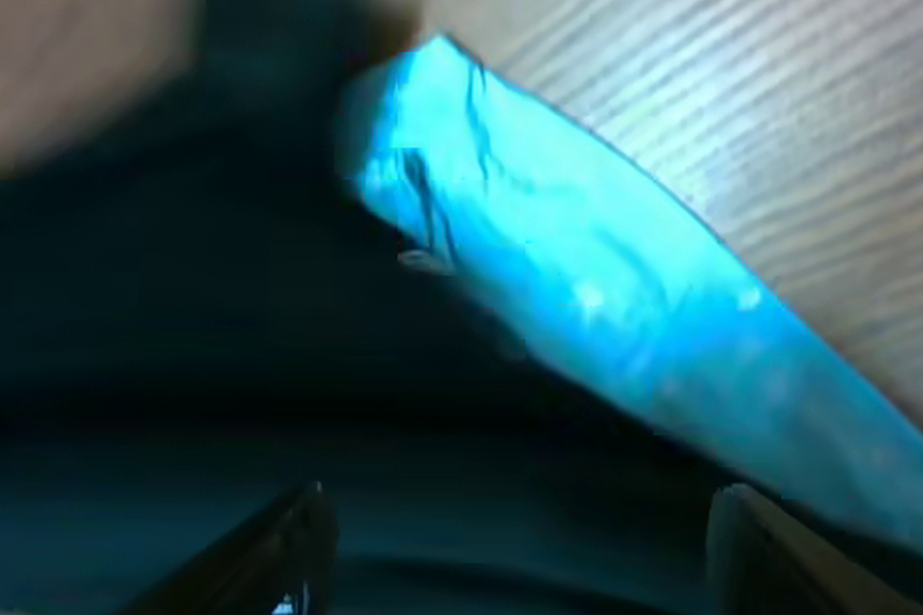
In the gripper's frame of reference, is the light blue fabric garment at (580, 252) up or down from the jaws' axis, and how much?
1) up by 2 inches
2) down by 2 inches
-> 2)
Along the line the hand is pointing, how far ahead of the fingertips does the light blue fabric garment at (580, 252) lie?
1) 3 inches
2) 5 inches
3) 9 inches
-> 3)
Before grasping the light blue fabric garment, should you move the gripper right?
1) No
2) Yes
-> 2)
